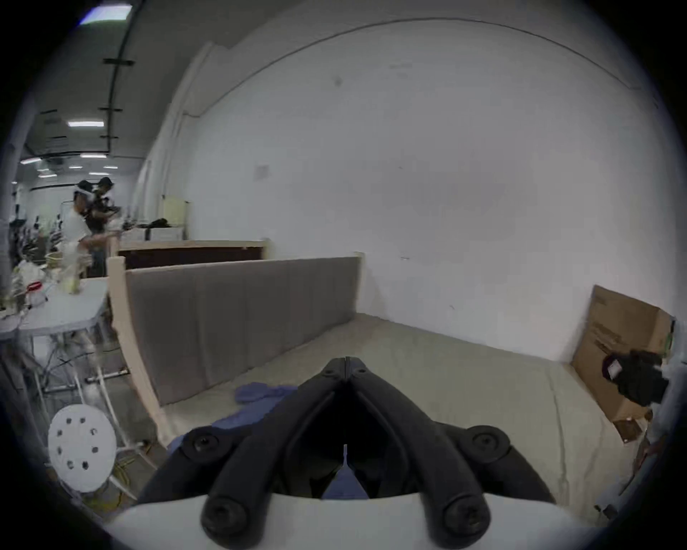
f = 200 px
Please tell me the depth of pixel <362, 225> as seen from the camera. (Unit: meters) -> 1.251
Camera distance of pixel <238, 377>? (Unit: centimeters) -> 54.0
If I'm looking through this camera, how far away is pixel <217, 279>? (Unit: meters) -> 0.461
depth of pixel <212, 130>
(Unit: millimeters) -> 2277
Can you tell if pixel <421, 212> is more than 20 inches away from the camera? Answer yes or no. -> Yes
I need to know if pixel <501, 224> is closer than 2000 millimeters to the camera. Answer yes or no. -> Yes
